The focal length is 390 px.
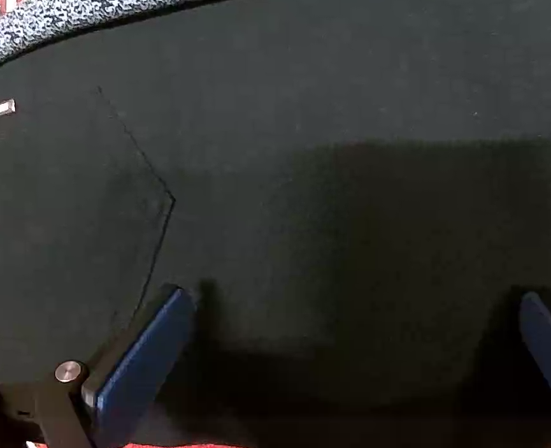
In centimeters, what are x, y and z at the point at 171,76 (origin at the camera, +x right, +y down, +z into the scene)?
(-4.2, -5.4, 14.0)

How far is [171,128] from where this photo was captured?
137mm

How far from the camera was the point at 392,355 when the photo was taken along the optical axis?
0.111 meters

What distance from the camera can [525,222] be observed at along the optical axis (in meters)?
0.104

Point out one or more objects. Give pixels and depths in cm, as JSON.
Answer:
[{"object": "dark pants", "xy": [350, 135], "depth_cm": 12.0}]

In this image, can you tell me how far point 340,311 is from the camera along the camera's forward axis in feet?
0.382

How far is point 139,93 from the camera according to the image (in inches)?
5.64

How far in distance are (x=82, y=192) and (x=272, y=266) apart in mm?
84

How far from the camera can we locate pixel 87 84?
0.492 feet

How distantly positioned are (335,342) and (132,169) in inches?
3.65

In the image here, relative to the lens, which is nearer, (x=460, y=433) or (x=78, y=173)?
(x=460, y=433)

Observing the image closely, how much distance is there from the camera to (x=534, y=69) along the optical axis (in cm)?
10.6

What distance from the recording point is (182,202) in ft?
0.436

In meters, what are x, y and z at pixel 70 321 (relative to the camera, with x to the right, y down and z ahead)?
(-0.085, 0.042, 0.143)

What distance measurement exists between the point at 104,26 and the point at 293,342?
152mm

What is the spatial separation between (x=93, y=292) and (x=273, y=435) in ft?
0.272
